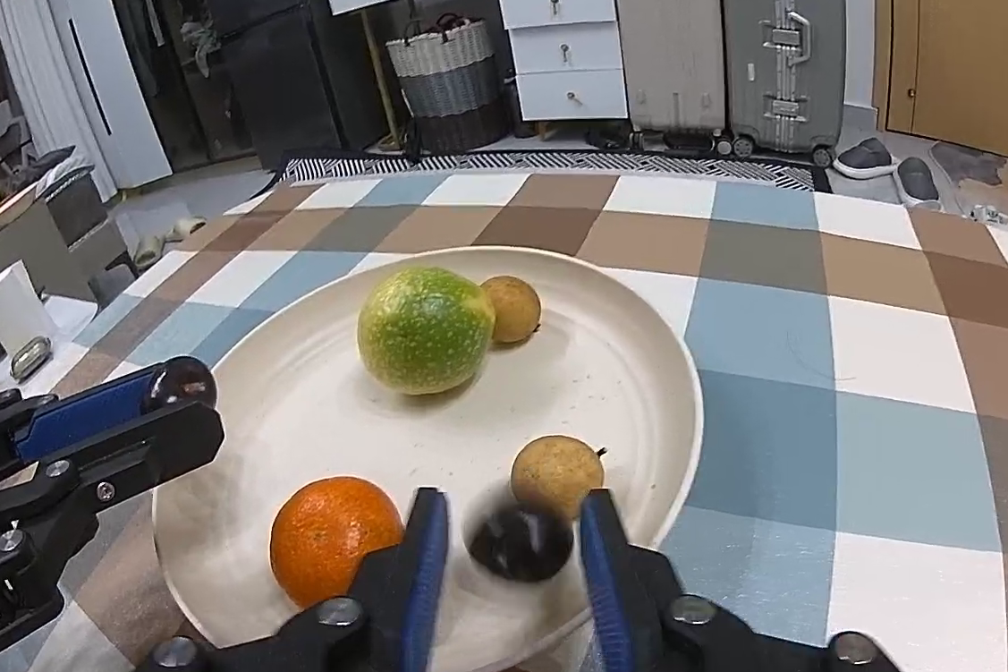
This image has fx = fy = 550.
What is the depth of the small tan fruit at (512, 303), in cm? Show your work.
Real size: about 2.7 cm
Endpoints: (506, 276), (521, 341)
Size in the image = sqrt((521 - 506)^2 + (341 - 276)^2) = 67 px
Depth = focal length * real size / size in the image = 550 * 2.7 / 67 = 22.2 cm
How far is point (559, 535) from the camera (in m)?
0.13
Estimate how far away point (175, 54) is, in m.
1.90
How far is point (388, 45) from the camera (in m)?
1.57
